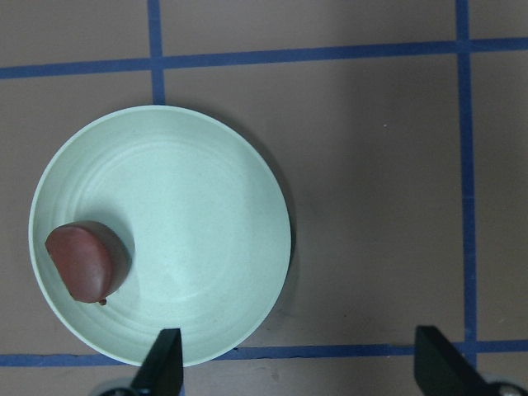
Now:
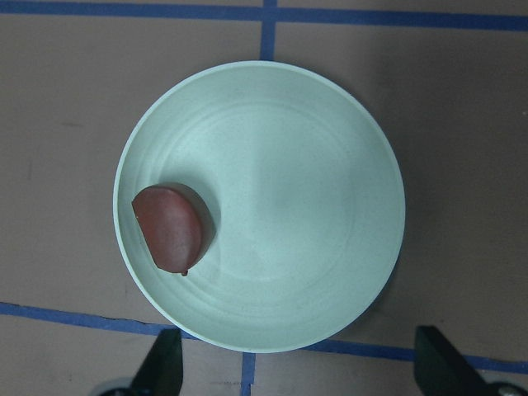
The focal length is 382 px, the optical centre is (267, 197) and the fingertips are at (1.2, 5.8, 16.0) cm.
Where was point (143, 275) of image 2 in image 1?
[66, 310]
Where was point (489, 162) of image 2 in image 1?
[361, 170]
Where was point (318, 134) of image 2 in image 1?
[212, 162]
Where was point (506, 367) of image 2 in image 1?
[407, 350]
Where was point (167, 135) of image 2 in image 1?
[76, 179]
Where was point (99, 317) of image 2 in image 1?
[33, 355]
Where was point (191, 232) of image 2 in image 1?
[101, 263]
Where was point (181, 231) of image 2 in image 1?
[92, 263]
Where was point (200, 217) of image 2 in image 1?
[110, 248]
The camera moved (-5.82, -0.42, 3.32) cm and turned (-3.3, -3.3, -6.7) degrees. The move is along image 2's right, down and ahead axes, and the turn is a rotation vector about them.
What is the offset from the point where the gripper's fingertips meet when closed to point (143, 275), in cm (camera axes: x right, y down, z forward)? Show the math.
Match in image 1: (66, 310)
Lens distortion: small
Without the rotation = (66, 310) rotated by (3.3, 3.3, 6.7) degrees = (86, 262)
Disparity in x = 86 - 143 = -57 px
Pixels from centre = 86 - 267 = -181 px
Depth = (focal length * move right - pixels from centre * move ahead) / disparity = (382 * (-5.82) - (-181) * 3.32) / (-57) = (-2223.24 - (-600.92)) / (-57) = -1622.32 / (-57) = 28.5 cm
Right of the camera = (x - centre x) * depth / focal length = (143 - 267) * 28.5 / 382 = -9.3 cm
Down from the camera = (y - centre y) * depth / focal length = (275 - 197) * 28.5 / 382 = 5.8 cm
From the fingertips = (right, down, depth) - fingertips = (-9.3, 5.8, 28.5) - (1.2, 5.8, 16.0) = (-10.5, 0.0, 12.5) cm
Between the fingers? no
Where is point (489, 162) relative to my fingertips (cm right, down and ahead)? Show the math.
Match in image 1: (361, 170)
Lens distortion: small
Without the rotation = (361, 170) rotated by (3.3, 3.3, 6.7) degrees = (389, 160)
Disparity in x = 389 - 489 = -100 px
Pixels from centre = 389 - 267 = 122 px
Depth = (focal length * move right - pixels from centre * move ahead) / disparity = (382 * (-5.82) - 122 * 3.32) / (-100) = (-2223.24 - 405.04) / (-100) = -2628.28 / (-100) = 26.3 cm
Right of the camera = (x - centre x) * depth / focal length = (489 - 267) * 26.3 / 382 = 15.3 cm
Down from the camera = (y - centre y) * depth / focal length = (162 - 197) * 26.3 / 382 = -2.4 cm
From the fingertips = (right, down, depth) - fingertips = (15.3, -2.4, 26.3) - (1.2, 5.8, 16.0) = (14.1, -8.2, 10.3) cm
Between the fingers? no
